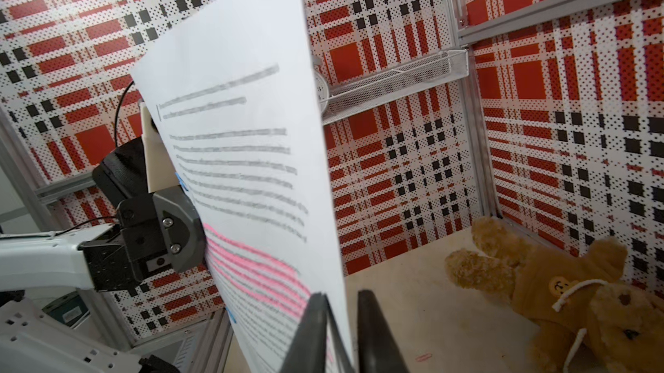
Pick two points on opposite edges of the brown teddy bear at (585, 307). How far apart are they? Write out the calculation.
True span ≈ 17.9 cm
Endpoints: (535, 360), (623, 269)
Apparent span = √((623 − 535)² + (360 − 269)²) = 127 px
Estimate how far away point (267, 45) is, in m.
0.076
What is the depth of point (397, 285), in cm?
63.5
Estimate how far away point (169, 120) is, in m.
0.164
